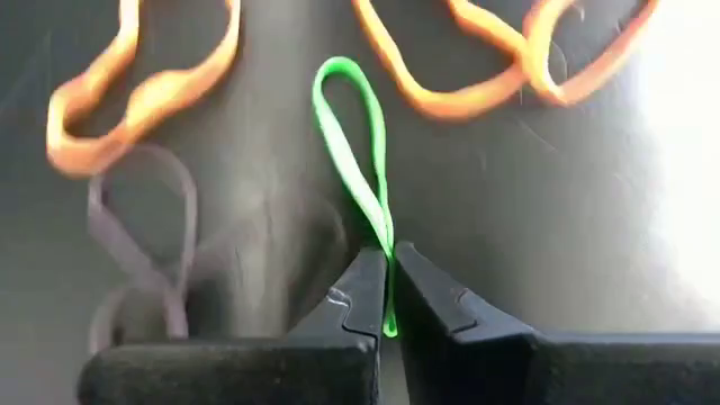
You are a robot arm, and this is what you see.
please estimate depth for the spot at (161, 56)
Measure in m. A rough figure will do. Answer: Around 0.12 m.
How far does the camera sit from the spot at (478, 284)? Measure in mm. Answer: Close to 122 mm.
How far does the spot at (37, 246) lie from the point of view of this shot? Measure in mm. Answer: I'd say 109 mm.
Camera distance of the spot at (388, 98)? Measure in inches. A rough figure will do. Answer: Its depth is about 5 in.
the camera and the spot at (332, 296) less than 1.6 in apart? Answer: no
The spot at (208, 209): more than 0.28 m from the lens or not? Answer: no
